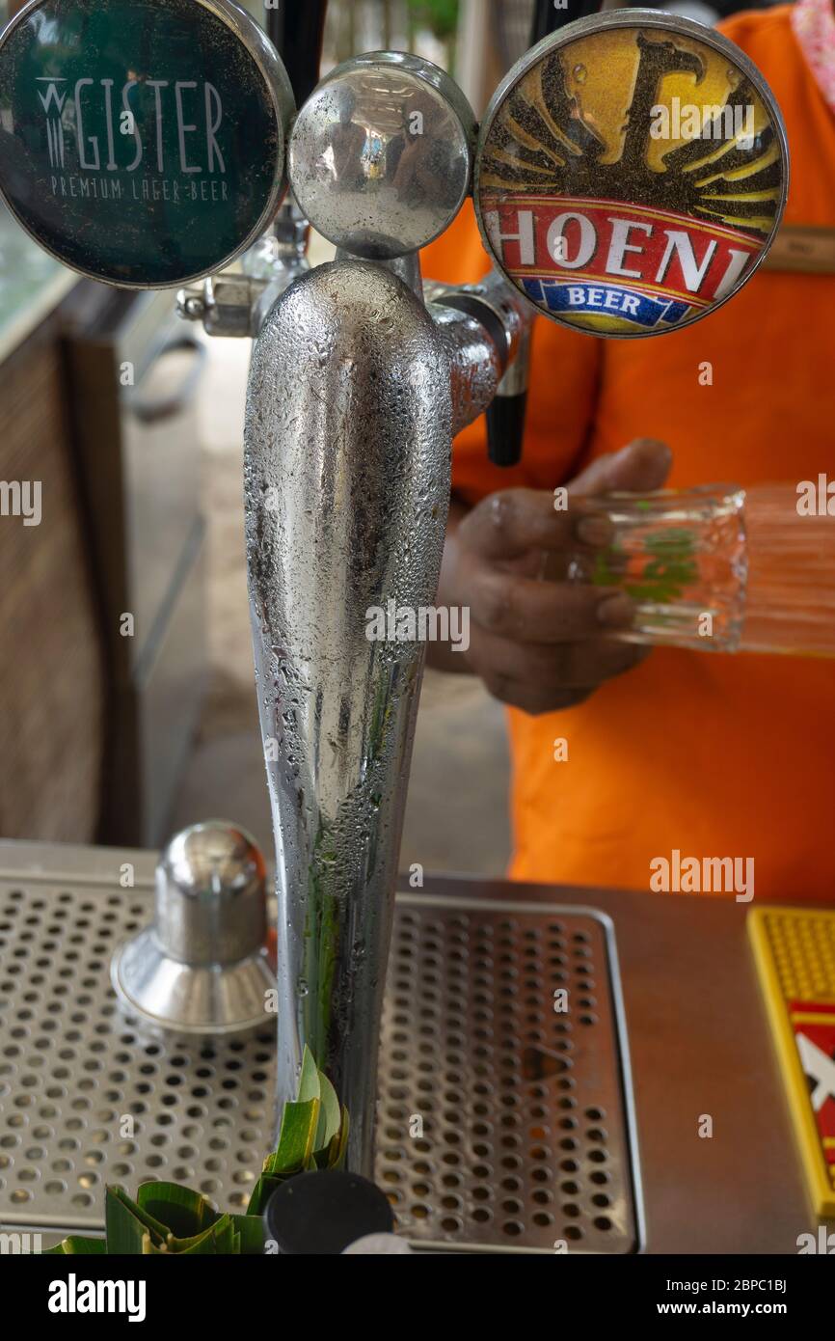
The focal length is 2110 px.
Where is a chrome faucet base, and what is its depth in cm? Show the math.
Pixel: (325, 650)
Edges: (351, 261), (351, 1166)
Span in pixels = 1166 - 261 = 905 px
Real span ≈ 27.5 cm
Distance from the camera = focal length * real span / span in pixels = 2110 * 27.5 / 905 = 64.1 cm
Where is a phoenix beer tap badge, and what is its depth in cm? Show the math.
Pixel: (631, 174)
Edges: (574, 326), (686, 20)
Span in pixels = sqrt((686 - 574)^2 + (326 - 20)^2) = 326 px
Real span ≈ 9.5 cm
Distance from the camera = focal length * real span / span in pixels = 2110 * 9.5 / 326 = 61.5 cm
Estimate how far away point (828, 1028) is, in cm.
93.9
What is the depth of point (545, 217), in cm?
62.2
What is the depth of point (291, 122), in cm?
62.5
